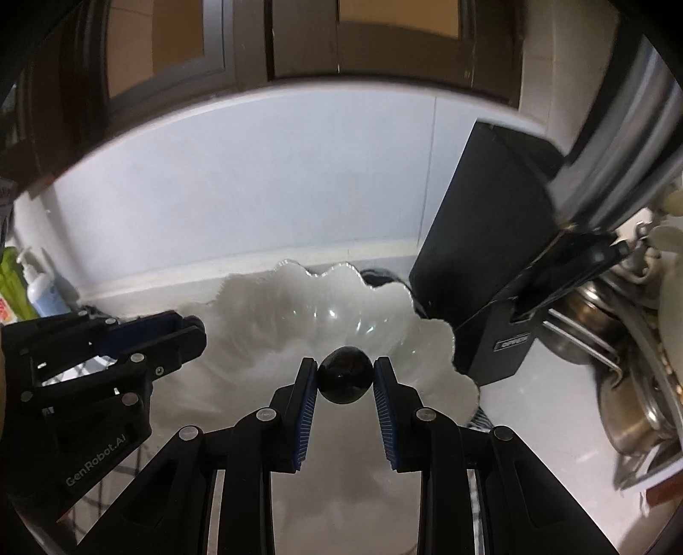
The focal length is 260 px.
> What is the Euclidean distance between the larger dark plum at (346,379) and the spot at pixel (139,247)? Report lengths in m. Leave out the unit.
0.331
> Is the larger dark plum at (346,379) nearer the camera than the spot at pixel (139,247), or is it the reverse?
larger dark plum at (346,379)
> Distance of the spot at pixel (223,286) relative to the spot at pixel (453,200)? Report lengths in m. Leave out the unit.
0.236
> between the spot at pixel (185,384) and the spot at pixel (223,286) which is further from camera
spot at pixel (223,286)
